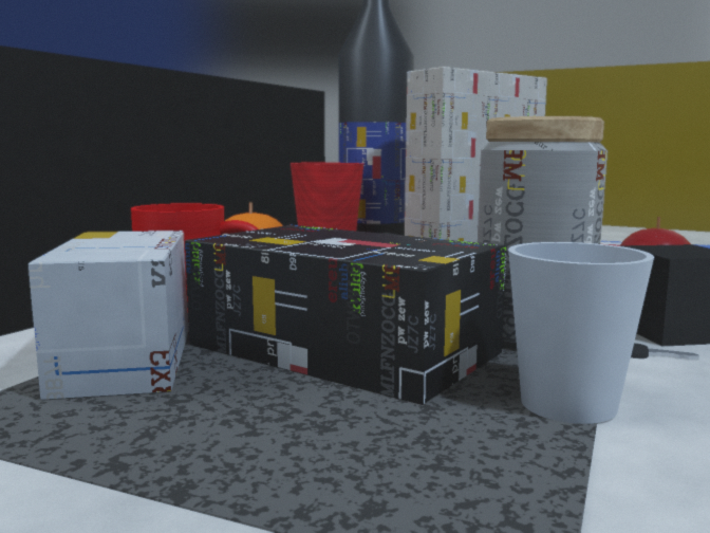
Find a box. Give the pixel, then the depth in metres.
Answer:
(110,314), 0.326 metres

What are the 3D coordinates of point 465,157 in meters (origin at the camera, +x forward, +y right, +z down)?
(0.645, 0.111, -0.110)

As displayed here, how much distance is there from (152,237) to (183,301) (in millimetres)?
46

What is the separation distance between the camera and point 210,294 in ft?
1.31

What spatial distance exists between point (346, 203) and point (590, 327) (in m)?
0.42

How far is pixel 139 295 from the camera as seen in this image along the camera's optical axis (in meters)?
0.33

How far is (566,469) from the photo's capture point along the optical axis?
258 mm

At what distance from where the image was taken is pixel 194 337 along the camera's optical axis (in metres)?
0.41

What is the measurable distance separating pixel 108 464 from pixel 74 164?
2.259 ft

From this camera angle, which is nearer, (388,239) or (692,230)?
(388,239)

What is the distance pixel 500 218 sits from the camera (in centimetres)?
40.0

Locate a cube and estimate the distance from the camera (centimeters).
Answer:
(693, 295), 41.6 centimeters

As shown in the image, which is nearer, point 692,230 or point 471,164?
point 471,164

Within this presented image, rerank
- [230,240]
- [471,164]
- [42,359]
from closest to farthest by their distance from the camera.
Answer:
[42,359]
[230,240]
[471,164]

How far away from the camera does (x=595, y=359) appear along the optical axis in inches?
11.40

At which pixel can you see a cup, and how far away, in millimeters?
[576,325], 286 millimeters

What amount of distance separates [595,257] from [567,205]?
0.06 m

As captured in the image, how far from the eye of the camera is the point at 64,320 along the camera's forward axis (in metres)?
0.32

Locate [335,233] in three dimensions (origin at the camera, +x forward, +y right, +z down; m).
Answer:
(0.440, -0.013, -0.023)

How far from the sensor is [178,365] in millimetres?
375
